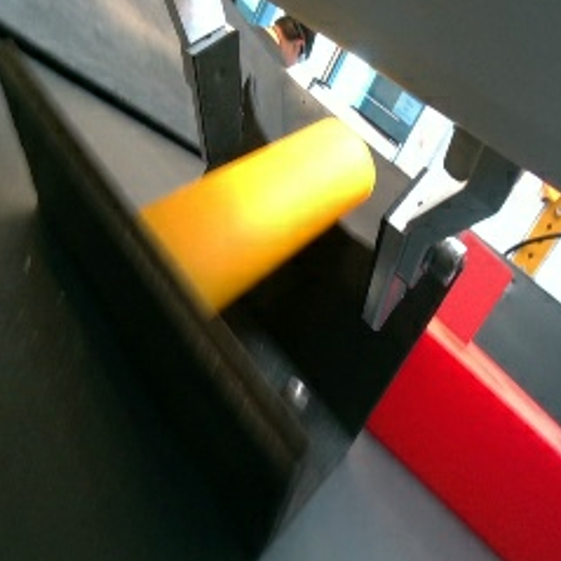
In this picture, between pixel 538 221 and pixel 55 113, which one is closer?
pixel 55 113

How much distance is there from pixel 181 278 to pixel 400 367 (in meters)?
0.105

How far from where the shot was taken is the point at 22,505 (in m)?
0.064

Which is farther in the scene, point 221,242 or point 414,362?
point 414,362

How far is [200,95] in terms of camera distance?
139mm

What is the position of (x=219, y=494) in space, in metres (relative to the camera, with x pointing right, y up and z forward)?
(-0.015, -0.039, 0.089)

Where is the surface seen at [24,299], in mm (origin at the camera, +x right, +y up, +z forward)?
(-70, -4, 98)

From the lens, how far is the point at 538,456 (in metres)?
0.174

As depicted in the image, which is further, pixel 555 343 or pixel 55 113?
pixel 555 343

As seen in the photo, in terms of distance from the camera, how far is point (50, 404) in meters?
0.081

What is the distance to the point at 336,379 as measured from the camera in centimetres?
15.4

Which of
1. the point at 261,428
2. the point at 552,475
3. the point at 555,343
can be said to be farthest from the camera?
the point at 555,343

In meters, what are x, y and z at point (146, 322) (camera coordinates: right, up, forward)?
(-0.029, -0.007, 0.080)

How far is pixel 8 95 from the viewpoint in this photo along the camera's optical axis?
10.2cm

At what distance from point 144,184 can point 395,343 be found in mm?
168

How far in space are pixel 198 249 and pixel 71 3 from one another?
278 millimetres

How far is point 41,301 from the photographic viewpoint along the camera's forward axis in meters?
0.101

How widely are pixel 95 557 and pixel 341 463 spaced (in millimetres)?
102

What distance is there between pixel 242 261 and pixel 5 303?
63 mm

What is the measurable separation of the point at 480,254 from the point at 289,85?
504 mm

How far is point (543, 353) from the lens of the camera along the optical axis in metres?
0.482

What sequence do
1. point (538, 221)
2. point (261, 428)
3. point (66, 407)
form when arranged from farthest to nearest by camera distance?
1. point (538, 221)
2. point (66, 407)
3. point (261, 428)

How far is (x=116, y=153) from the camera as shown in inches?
9.19
